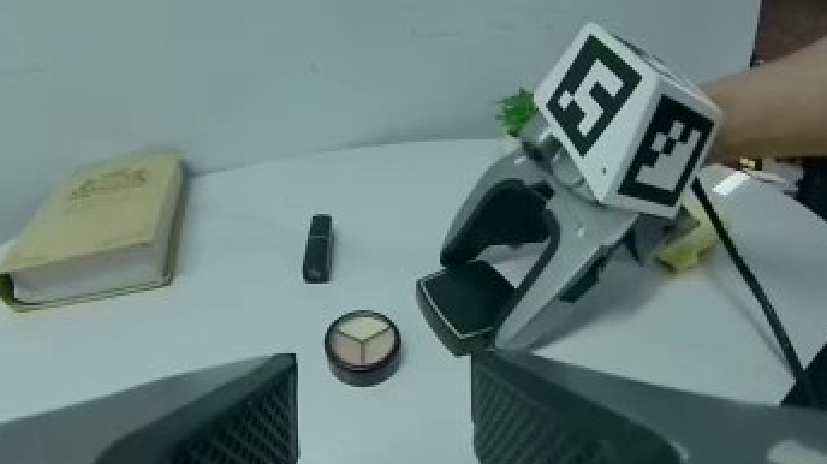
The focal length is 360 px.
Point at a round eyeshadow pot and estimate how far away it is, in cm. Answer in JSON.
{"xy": [364, 342], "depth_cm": 22.1}
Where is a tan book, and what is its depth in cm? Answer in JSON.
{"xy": [106, 229], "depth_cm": 26.9}
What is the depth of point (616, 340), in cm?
23.0
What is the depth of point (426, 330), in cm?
24.8
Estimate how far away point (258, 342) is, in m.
0.24
